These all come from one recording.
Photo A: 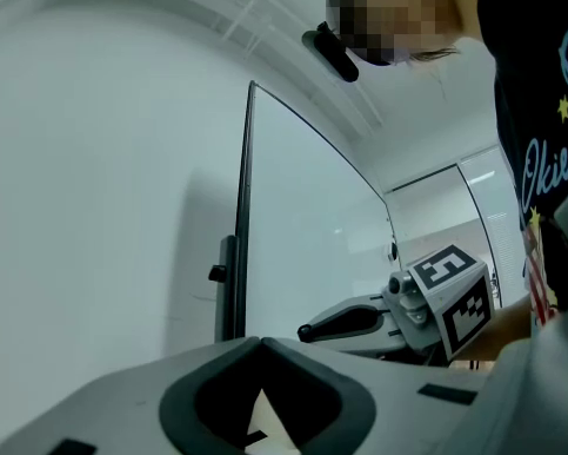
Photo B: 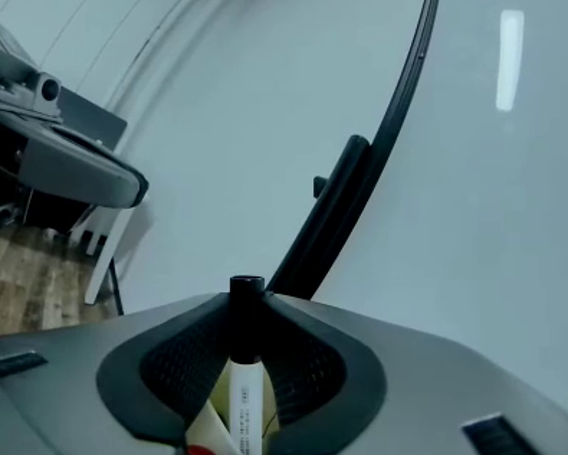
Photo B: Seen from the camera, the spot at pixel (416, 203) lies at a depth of 42.2 centimeters.
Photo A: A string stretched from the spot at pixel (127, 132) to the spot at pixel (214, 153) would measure 33.9 centimeters.
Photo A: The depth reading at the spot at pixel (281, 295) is 29.6 centimeters.
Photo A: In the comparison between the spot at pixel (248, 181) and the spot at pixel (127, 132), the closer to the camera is the spot at pixel (248, 181).
